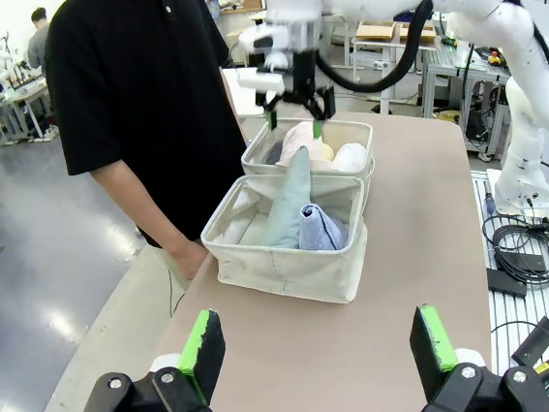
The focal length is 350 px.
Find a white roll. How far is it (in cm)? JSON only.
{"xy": [350, 157], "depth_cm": 82.5}
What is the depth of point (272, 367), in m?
0.550
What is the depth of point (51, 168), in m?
3.018
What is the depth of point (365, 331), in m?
0.589
